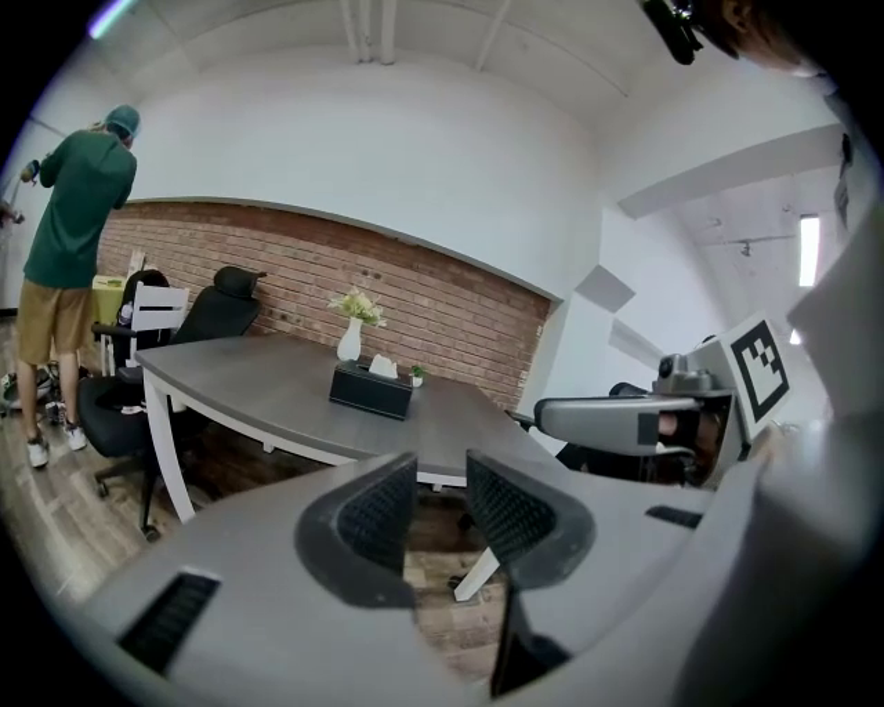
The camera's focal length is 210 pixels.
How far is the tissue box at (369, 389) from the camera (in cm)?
54.0
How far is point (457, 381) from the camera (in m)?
1.19
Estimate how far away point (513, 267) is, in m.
1.05
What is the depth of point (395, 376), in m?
0.57
